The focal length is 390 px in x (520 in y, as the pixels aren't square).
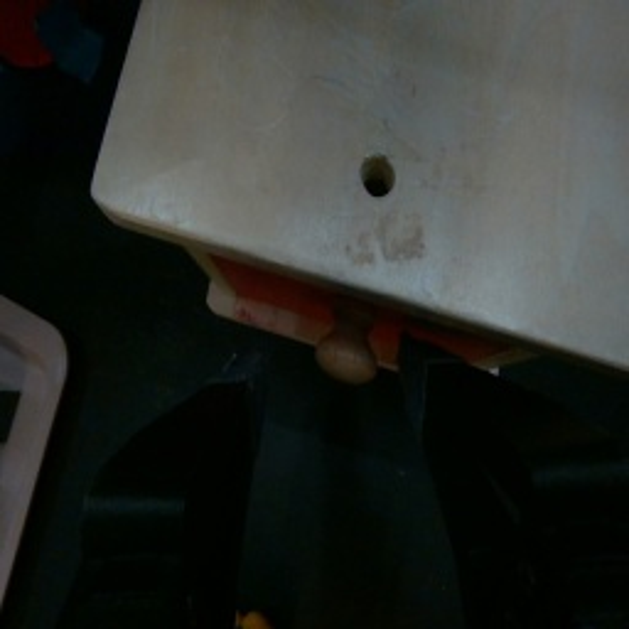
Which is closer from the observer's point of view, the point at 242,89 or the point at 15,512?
the point at 242,89

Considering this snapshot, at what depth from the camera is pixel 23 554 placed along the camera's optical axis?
0.209 meters

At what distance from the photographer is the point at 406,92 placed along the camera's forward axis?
0.105 m

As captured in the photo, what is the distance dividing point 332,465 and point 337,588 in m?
0.045

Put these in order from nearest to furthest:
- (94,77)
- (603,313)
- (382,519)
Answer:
(603,313) < (382,519) < (94,77)

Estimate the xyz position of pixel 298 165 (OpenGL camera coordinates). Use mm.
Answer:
(-4, 30, -104)

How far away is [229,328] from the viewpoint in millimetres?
220

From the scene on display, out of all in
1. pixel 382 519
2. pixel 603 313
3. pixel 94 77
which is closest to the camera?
pixel 603 313

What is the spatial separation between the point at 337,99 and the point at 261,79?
2.2 cm

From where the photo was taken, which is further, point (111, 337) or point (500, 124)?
point (111, 337)

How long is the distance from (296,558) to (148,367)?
11.4cm

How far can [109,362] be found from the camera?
22.2cm

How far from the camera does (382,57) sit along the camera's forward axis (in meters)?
0.107

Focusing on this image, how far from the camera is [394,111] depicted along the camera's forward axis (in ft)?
0.344

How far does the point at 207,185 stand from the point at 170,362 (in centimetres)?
13.5

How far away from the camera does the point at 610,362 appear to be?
9.4cm

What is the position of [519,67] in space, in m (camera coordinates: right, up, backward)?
(0.057, 0.051, -0.105)

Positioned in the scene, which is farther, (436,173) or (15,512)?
(15,512)

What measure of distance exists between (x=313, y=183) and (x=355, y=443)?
0.425 feet

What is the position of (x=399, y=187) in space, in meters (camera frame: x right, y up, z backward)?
(0.023, 0.025, -0.102)

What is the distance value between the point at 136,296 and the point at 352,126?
0.560 feet

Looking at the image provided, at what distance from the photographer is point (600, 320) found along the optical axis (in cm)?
9.5

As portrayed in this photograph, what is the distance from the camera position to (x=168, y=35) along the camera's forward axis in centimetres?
11.0
